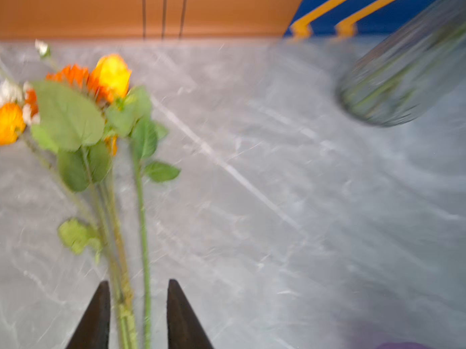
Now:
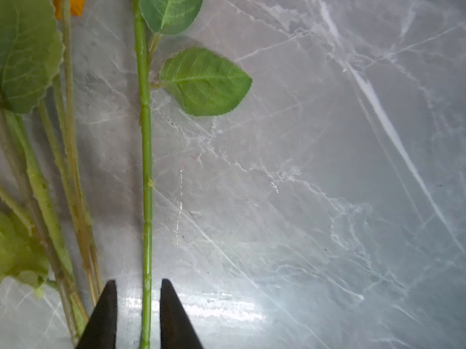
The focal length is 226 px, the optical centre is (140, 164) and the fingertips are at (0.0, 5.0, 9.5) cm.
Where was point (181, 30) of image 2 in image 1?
[150, 155]
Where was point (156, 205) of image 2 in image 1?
[147, 221]
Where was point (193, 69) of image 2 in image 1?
[155, 167]
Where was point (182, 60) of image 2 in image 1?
[151, 164]
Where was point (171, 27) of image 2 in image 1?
[146, 155]
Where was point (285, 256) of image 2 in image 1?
[213, 243]
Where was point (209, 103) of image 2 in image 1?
[163, 177]
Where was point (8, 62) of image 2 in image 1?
[96, 168]
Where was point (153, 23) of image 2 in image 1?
[139, 155]
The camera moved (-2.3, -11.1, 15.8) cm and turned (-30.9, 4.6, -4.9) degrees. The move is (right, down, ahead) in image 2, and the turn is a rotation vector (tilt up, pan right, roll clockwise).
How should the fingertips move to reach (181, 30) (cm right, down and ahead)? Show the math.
Match in image 1: (150, 155)
Lens distortion: small
Without the rotation = (150, 155) rotated by (30.9, -4.6, 4.9) degrees = (138, 17)
Parallax in x = 138 − 181 = -43 px
Pixels from centre = 138 − 140 = -2 px
Depth = (focal length × move right − pixels from centre × move ahead) ÷ parallax = (226 × (-2.3) − (-2) × 15.8) ÷ (-43) = (-519.8 − (-31.6)) ÷ (-43) = -488.2 ÷ (-43) = 11.4 cm
Right of the camera ≈ 2.0 cm
Down from the camera ≈ -6.4 cm
From the fingertips = (right, down, depth) − fingertips = (2.0, -6.4, 11.4) − (0.0, 5.0, 9.5) = (2.0, -11.4, 1.9) cm
Is that point where the fingertips would close? no
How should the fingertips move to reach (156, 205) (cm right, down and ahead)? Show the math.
Match in image 1: (147, 221)
Lens distortion: small
Without the rotation = (147, 221) rotated by (30.9, -4.6, 4.9) degrees = (129, 96)
Parallax in y = 96 − 205 = -109 px
Pixels from centre = 96 − 164 = -68 px
Depth = (focal length × move down − pixels from centre × move ahead) ÷ parallax = (226 × (-11.1) − (-68) × 15.8) ÷ (-109) = (-2508.6 − (-1074.4)) ÷ (-109) = -1434.2 ÷ (-109) = 13.2 cm
Right of the camera ≈ 0.9 cm
Down from the camera ≈ 2.2 cm
From the fingertips = (right, down, depth) − fingertips = (0.9, 2.2, 13.2) − (0.0, 5.0, 9.5) = (0.9, -2.8, 3.7) cm
Is that point where the fingertips would close? no
